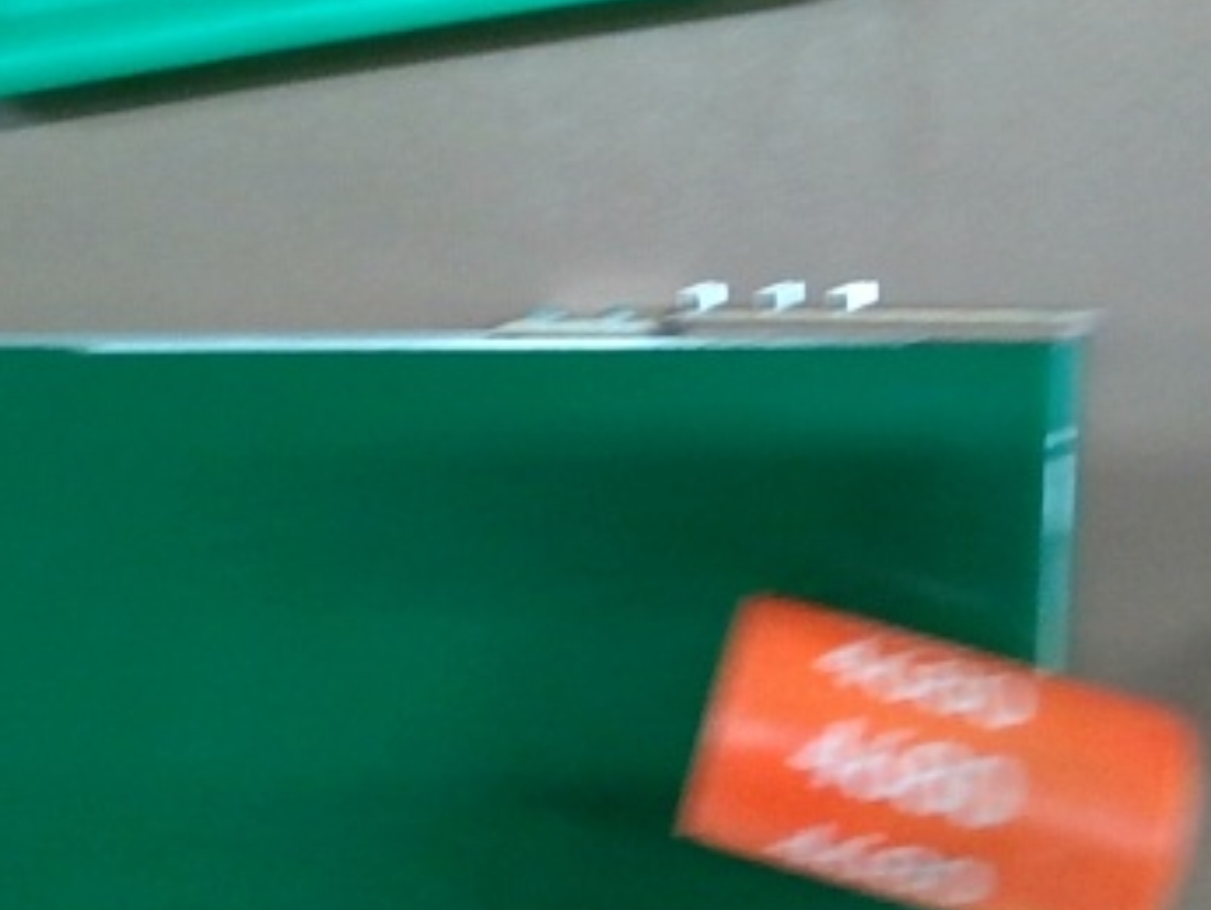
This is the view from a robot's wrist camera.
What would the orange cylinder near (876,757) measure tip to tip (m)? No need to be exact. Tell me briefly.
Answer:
close to 0.08 m
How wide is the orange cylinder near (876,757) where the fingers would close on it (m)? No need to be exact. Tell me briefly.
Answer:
It measures about 0.04 m.
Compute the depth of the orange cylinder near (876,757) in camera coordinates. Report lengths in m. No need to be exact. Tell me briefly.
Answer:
0.21 m.
